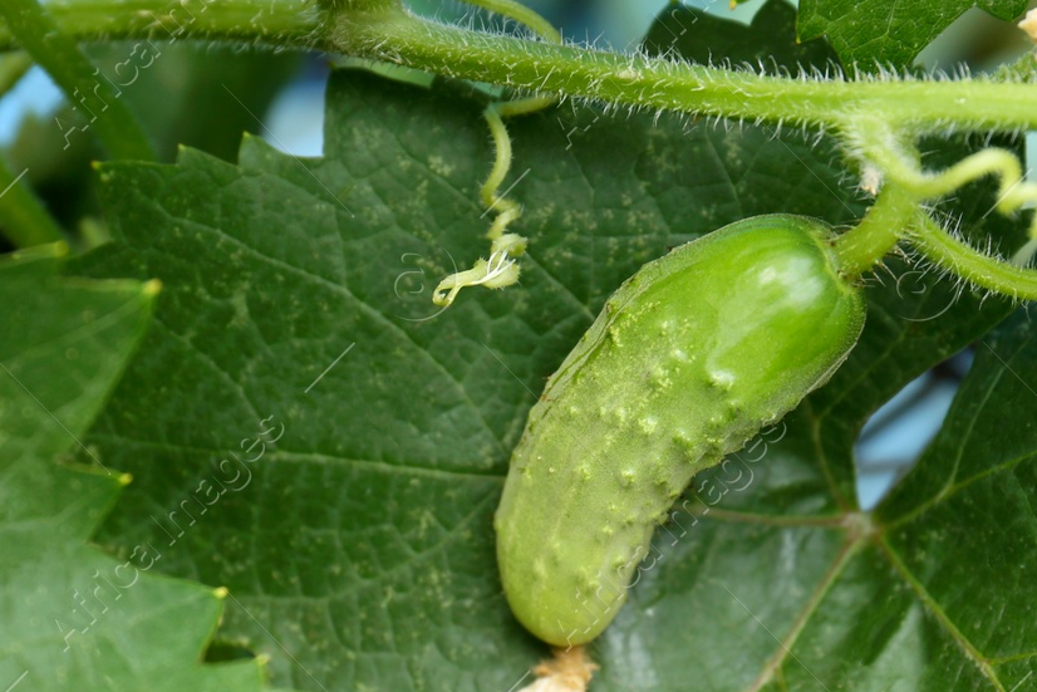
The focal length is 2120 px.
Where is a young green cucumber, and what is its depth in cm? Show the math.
Pixel: (662, 407)
Endpoints: (509, 600), (817, 222)
Size in pixels = √((817 - 509)² + (600 - 222)²) = 488 px
True size ≈ 7.1 cm
Distance = focal length · true size / size in pixels = 2120 · 7.1 / 488 = 30.8 cm
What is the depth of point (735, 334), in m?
0.303
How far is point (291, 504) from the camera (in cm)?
32.4
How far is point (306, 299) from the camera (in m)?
0.320
